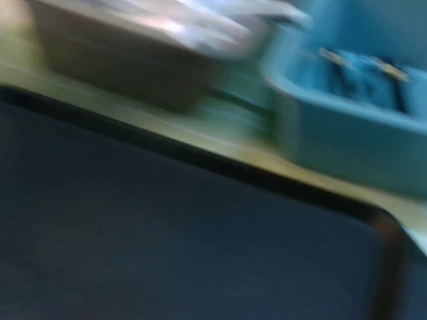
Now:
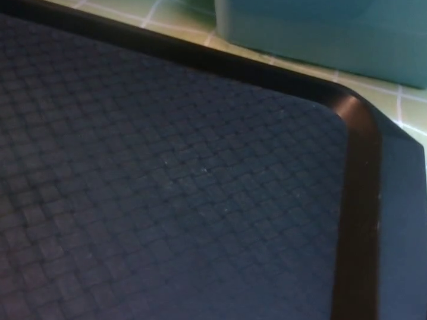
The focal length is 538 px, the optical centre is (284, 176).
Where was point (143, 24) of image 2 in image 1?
[220, 146]
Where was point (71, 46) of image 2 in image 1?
[163, 167]
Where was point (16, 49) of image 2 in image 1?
[122, 170]
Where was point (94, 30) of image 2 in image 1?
[182, 154]
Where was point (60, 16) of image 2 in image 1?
[157, 142]
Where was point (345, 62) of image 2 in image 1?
[383, 182]
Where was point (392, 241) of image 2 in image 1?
out of view
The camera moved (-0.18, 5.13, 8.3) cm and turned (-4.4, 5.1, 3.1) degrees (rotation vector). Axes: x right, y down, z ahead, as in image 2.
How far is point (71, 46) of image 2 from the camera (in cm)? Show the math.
Same point in image 1: (163, 167)
Lens distortion: small
Corrected for the turn = (163, 167) rotated by (4.4, -5.1, -3.1) degrees = (109, 133)
Disparity in y = 133 − 46 = 87 px
Pixels from centre = 133 − 176 = -43 px
Depth = (focal length × move down − pixels from centre × move ahead) / disparity = (538 × 5.13 − (-43) × 8.3) / 87 = (2759.94 − (-356.9)) / 87 = 3116.84 / 87 = 35.8 cm
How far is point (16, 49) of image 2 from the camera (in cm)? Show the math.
Same point in image 1: (122, 170)
Lens distortion: small
Corrected for the turn = (122, 170) rotated by (4.4, -5.1, -3.1) degrees = (66, 138)
Disparity in y = 138 − 49 = 89 px
Pixels from centre = 138 − 176 = -38 px
Depth = (focal length × move down − pixels from centre × move ahead) / disparity = (538 × 5.13 − (-38) × 8.3) / 89 = (2759.94 − (-315.4)) / 89 = 3075.34 / 89 = 34.6 cm
